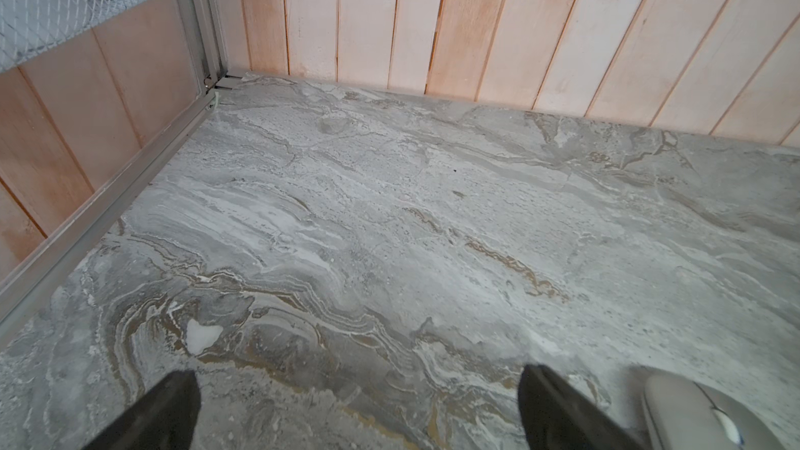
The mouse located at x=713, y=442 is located 20.2 cm from the end effector's fingertips.
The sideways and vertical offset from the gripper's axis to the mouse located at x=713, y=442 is 17.6 cm right and 9.4 cm down.
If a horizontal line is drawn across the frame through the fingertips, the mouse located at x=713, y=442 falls below it.
